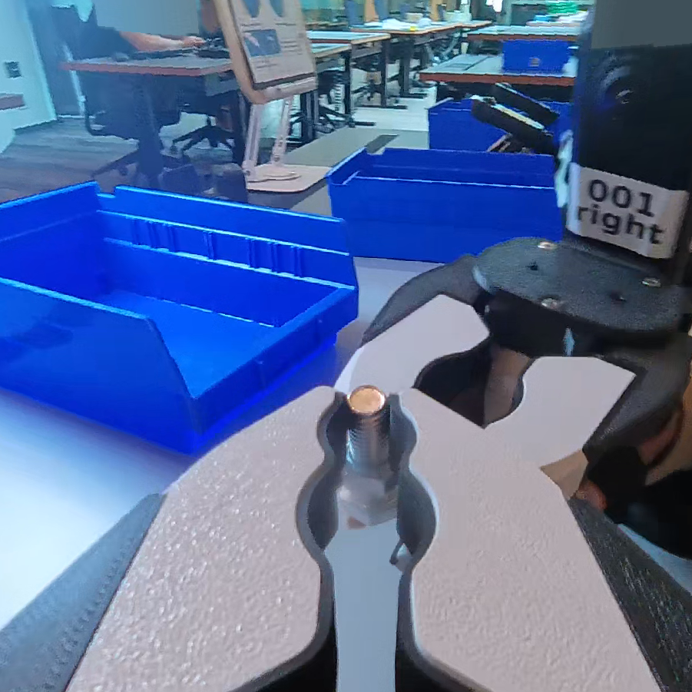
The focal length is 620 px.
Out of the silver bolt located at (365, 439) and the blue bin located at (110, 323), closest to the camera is the silver bolt.
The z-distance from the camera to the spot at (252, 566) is 3.1 inches.
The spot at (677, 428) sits 11.1 inches from the camera.
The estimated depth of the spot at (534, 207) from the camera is 29.7 inches.
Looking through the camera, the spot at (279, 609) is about 2.9 inches away.
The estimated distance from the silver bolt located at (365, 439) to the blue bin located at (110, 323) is 10.5 inches.
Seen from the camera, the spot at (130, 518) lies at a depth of 3.5 inches.
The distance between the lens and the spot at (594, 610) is 2.8 inches.
